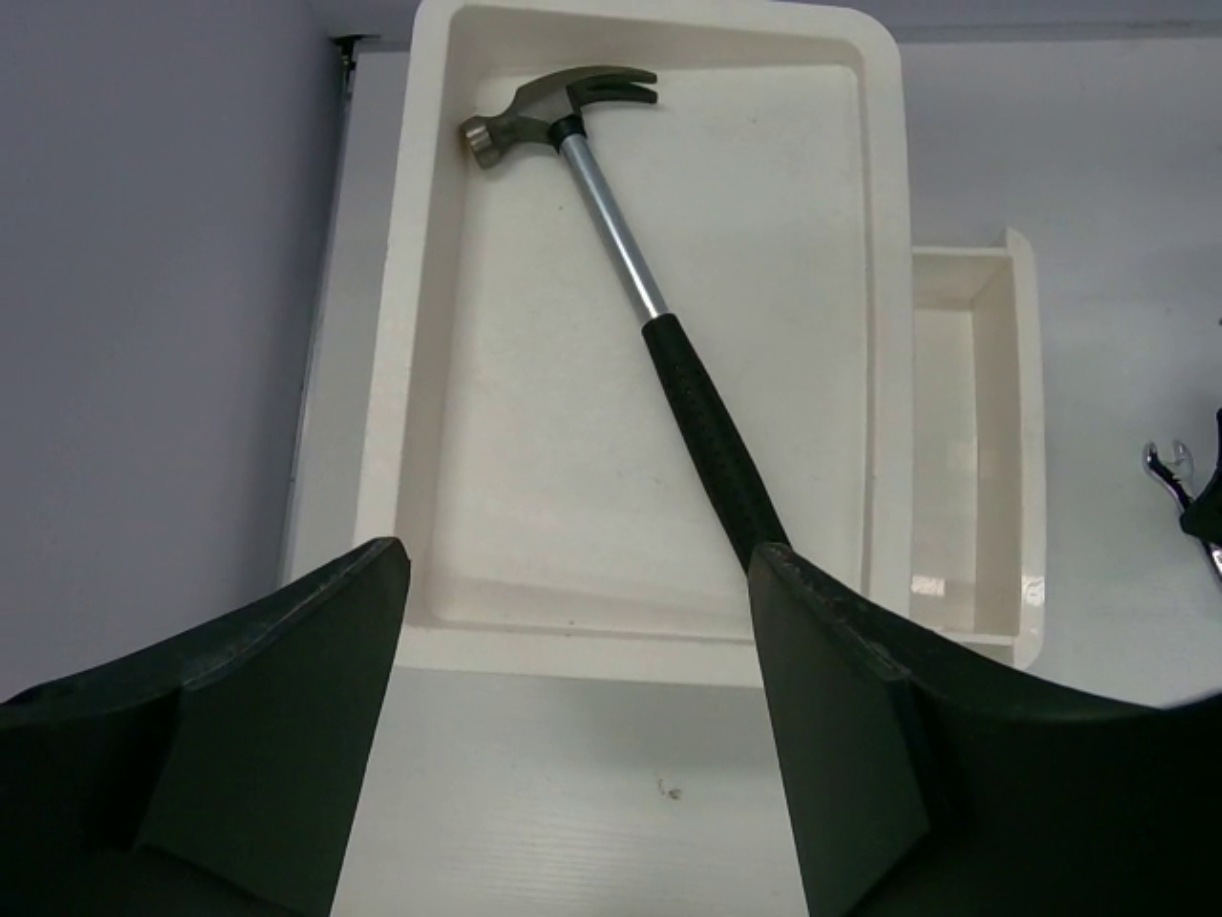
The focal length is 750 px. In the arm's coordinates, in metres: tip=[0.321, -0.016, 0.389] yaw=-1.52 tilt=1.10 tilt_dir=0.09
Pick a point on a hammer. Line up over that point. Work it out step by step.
Hammer: pixel (545, 109)
Where the gripper would land: (616, 594)
Gap right in the picture ~ -0.026 m
Gap up in the picture ~ 0.192 m
Picture right, in the arm's axes = (cos(yaw), sin(yaw)) = (cos(-1.52), sin(-1.52)) = (0.051, -0.999)
Picture up, in the arm's axes = (-sin(yaw), cos(yaw)) = (0.999, 0.051)
Move = gap right * picture right + gap up * picture up = -0.026 * (0.051, -0.999) + 0.192 * (0.999, 0.051) = (0.190, 0.036) m
New position = tip + move = (0.321, -0.016) + (0.190, 0.036) = (0.511, 0.020) m
Distance to move = sqrt(0.190**2 + 0.036**2) = 0.193 m
Lined up before the move (within 0.02 m)? 0.193 >= 0.02, so no
